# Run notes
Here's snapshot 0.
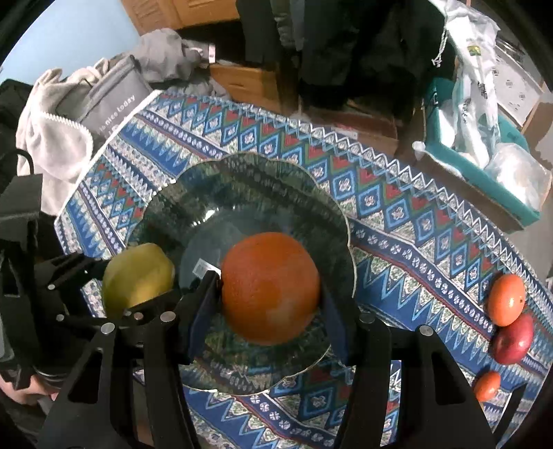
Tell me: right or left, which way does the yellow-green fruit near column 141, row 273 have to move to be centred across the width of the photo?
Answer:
Right.
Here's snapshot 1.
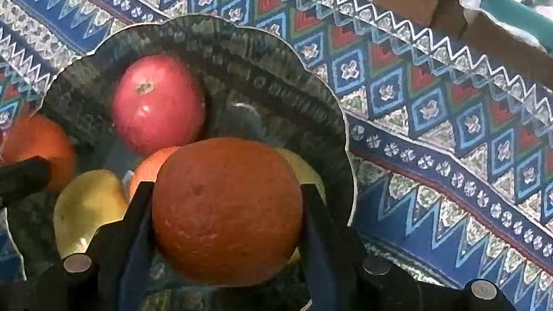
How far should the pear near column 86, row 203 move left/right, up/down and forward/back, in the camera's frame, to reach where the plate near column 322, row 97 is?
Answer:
14.8 cm right, 6.7 cm up and 1.1 cm forward.
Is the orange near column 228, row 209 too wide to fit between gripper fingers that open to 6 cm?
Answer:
No.
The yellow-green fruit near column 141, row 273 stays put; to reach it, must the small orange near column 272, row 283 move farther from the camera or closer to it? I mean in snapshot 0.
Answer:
Farther.
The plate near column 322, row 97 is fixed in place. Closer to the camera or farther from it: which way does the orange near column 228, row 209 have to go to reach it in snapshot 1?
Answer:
Farther.
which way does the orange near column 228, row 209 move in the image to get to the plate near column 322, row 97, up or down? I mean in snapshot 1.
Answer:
Up.
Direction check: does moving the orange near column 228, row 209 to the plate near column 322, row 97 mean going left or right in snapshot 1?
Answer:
Right.
